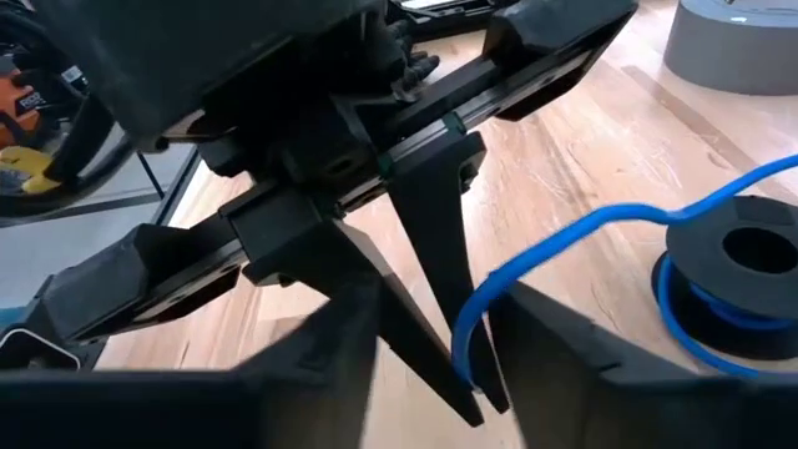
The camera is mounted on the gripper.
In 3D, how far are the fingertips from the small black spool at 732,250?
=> ~0.161 meters
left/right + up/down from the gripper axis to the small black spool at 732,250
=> right by 0.143 meters, then down by 0.020 meters
